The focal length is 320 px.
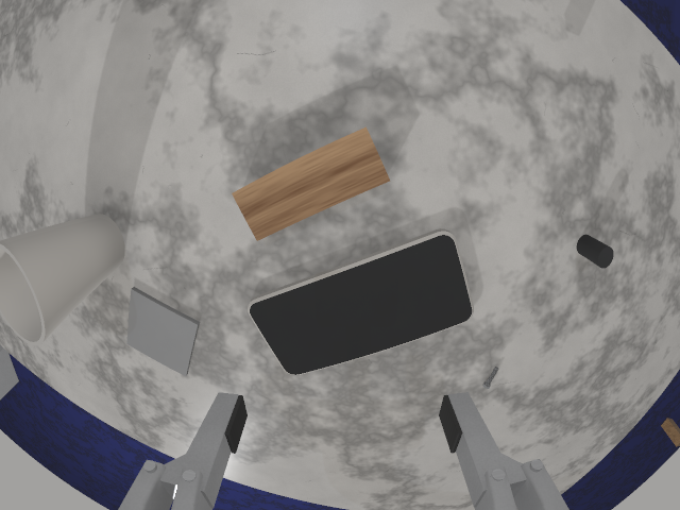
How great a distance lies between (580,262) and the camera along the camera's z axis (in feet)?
0.648

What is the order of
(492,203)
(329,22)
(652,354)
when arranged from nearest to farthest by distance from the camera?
(329,22), (492,203), (652,354)

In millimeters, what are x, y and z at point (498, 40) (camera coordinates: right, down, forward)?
(98, -132, 149)

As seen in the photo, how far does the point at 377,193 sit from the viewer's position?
189 millimetres

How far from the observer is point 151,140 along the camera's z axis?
7.11 inches

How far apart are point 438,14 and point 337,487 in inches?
17.72

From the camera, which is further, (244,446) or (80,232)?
(244,446)

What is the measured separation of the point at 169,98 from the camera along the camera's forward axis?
170 millimetres

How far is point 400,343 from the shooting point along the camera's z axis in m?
0.217

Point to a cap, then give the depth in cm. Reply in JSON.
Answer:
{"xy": [595, 251], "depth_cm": 17.0}

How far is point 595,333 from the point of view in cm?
22.0

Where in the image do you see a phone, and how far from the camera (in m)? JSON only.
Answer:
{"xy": [366, 304], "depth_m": 0.206}

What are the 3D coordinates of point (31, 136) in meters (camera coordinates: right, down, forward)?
(-0.276, -0.106, 0.177)

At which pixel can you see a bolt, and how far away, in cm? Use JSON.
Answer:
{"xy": [490, 378], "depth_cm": 23.2}

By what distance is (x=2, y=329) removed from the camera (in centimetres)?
26.9

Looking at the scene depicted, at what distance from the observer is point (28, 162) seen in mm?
185

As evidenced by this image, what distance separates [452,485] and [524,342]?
22.5 cm

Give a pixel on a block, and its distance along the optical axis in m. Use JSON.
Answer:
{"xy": [311, 184], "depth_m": 0.169}

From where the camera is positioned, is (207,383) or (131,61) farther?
(207,383)

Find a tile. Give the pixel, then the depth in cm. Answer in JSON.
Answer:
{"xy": [160, 332], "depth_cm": 23.0}

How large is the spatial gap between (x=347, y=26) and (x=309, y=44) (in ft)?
0.082

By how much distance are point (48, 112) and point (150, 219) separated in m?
0.148
